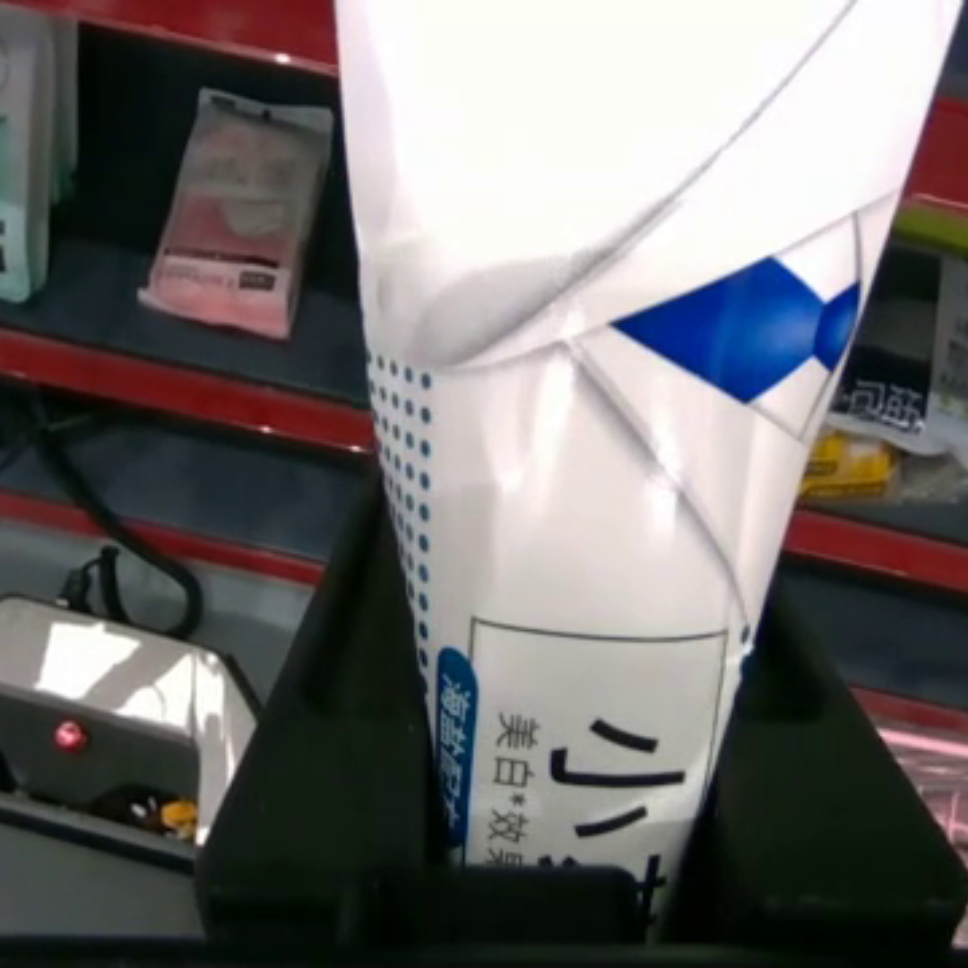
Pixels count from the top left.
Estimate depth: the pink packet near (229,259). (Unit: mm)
Roughly 710 mm from the viewpoint.
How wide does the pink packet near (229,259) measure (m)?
0.114 m or so.
